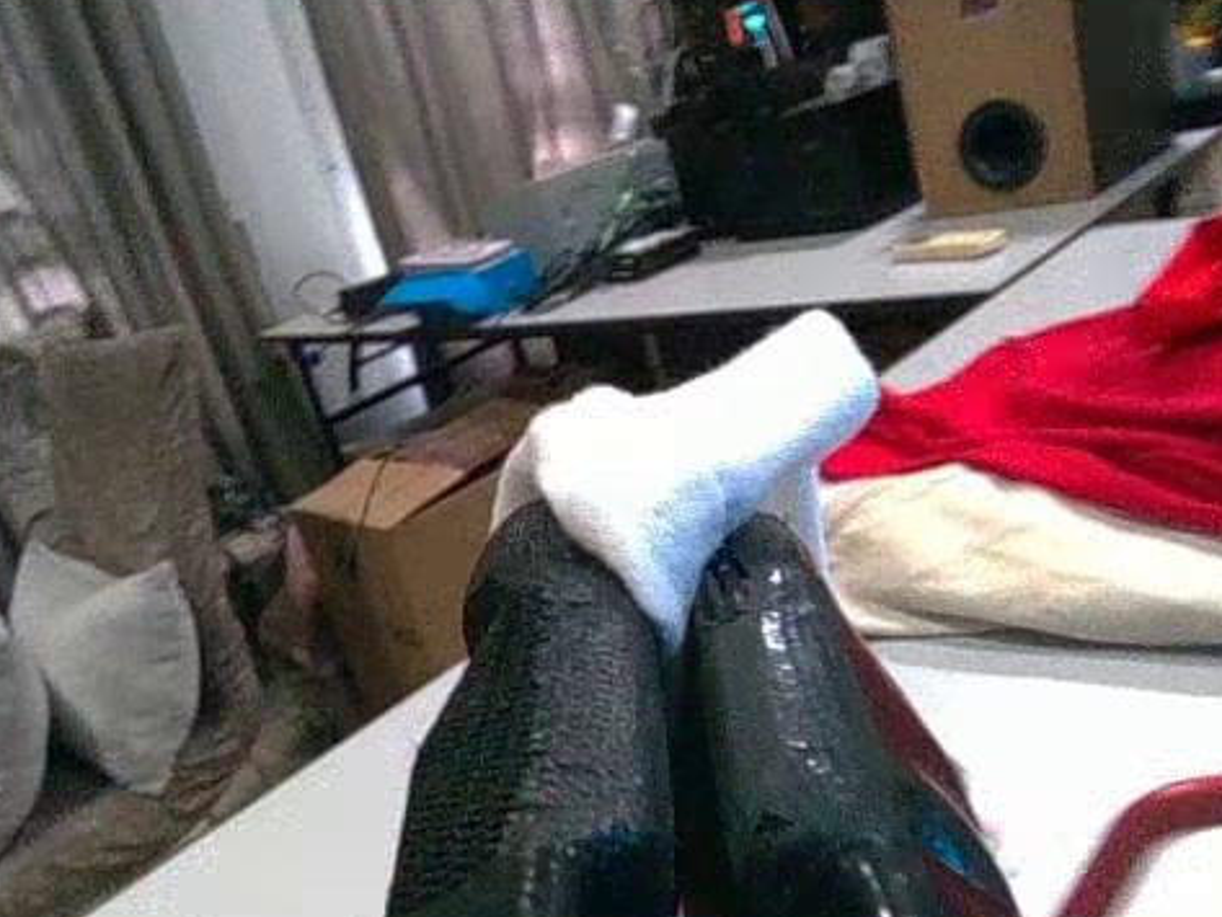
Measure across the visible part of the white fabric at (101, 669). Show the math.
Real size ≈ 18.6 cm
Opposite edges: (87, 760), (116, 579)
Size in pixels = √((116 − 87)² + (760 − 579)²) = 183 px
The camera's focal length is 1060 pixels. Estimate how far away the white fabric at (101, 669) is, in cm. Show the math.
Distance from the camera = focal length × real size / size in pixels = 1060 × 18.6 / 183 = 107.7 cm
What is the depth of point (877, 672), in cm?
7.1
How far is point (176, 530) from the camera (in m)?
1.162
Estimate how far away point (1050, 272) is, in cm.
98.0
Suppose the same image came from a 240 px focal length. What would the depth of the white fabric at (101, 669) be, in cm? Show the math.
Distance from the camera = focal length × real size / size in pixels = 240 × 18.6 / 183 = 24.4 cm
